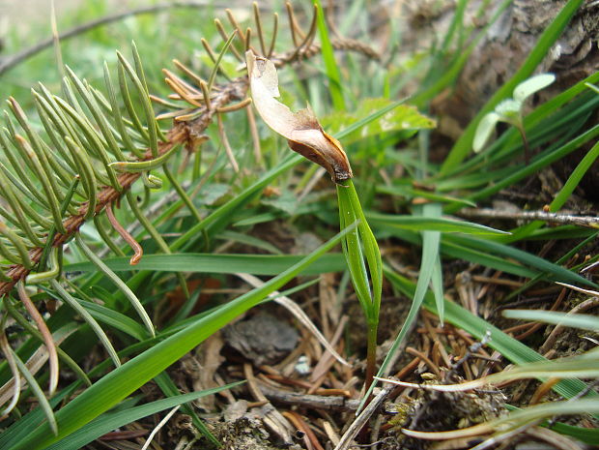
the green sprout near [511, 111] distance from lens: 9.4cm
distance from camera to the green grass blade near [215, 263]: 8.7cm
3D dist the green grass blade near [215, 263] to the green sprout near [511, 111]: 4.9cm
